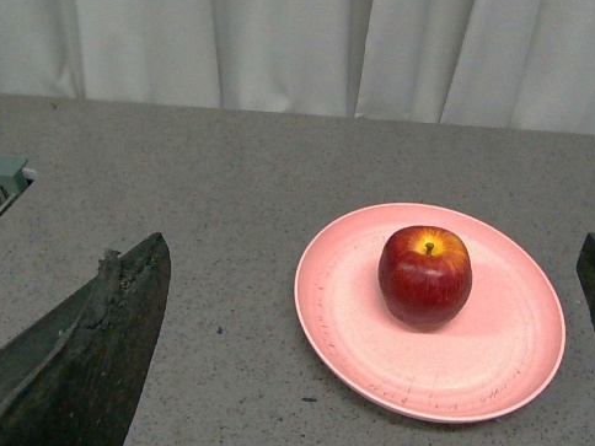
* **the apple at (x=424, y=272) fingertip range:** 29 cm
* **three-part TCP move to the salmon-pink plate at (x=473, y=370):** right 11 cm; down 27 cm; forward 17 cm
